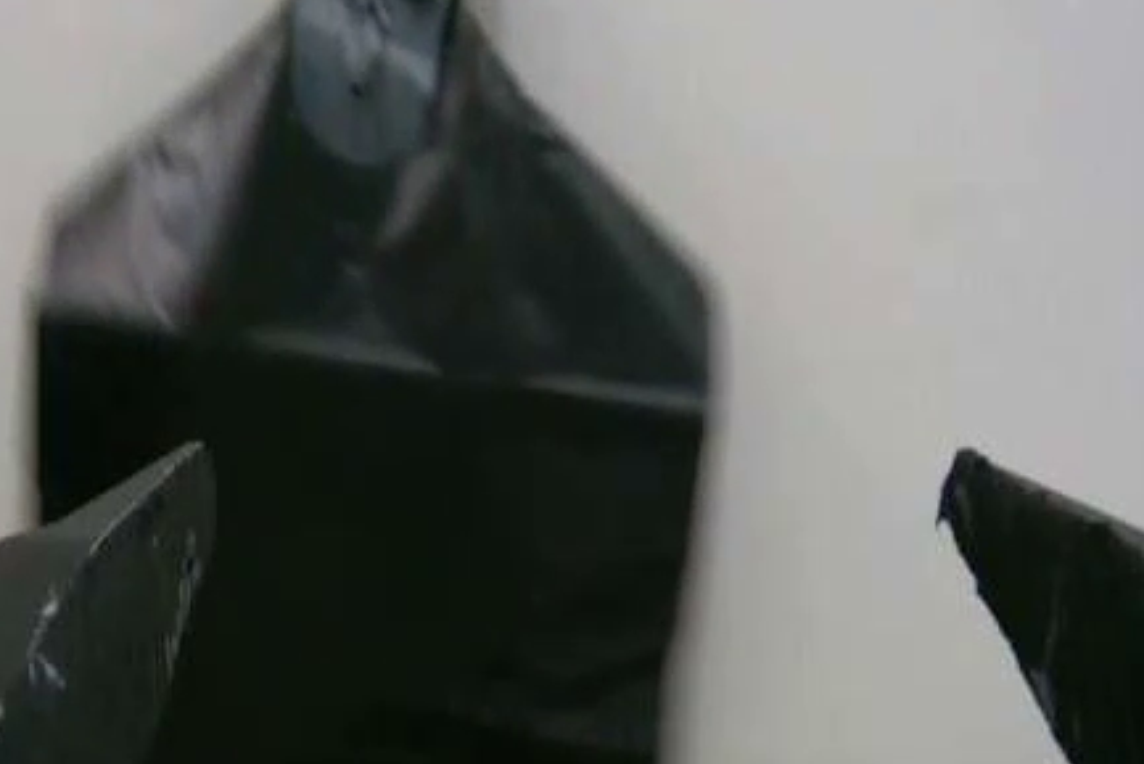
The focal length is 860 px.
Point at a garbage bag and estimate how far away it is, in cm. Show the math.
Pixel: (360, 278)
Edges: (38, 425), (706, 425)
Apparent span = 706 − 38 = 668 px
Physical span ≈ 28.9 cm
Depth = focal length × physical span / apparent span = 860 × 28.9 / 668 = 37.2 cm
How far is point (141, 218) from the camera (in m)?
0.373
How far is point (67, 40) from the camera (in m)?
0.411
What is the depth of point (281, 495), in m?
0.382
